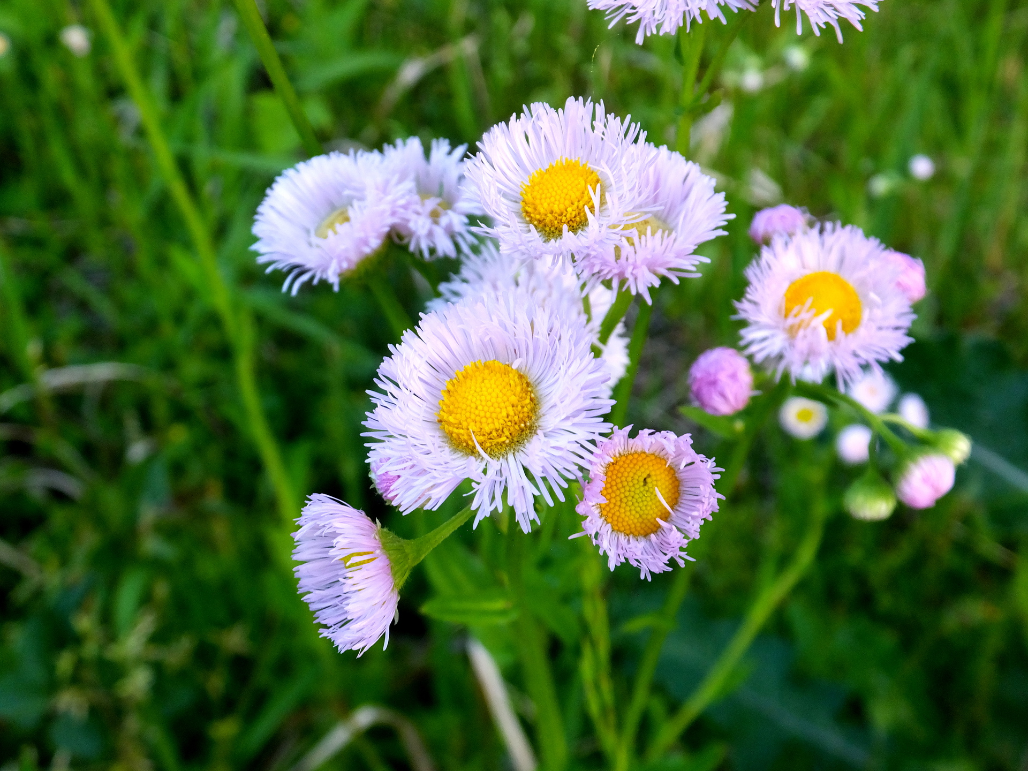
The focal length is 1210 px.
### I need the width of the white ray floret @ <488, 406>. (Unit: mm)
22 millimeters

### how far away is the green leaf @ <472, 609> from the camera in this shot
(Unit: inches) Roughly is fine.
5 inches

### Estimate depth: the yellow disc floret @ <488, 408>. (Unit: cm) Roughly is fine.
11 centimeters

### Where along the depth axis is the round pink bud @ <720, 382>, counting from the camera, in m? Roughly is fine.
0.12 meters

